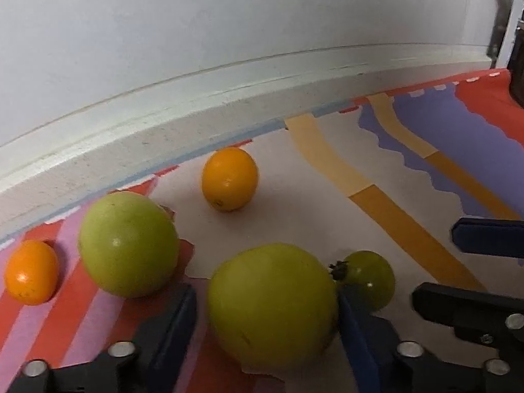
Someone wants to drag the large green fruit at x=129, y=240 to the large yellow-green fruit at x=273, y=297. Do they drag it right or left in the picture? right
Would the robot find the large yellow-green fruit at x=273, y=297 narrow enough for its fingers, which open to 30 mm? no
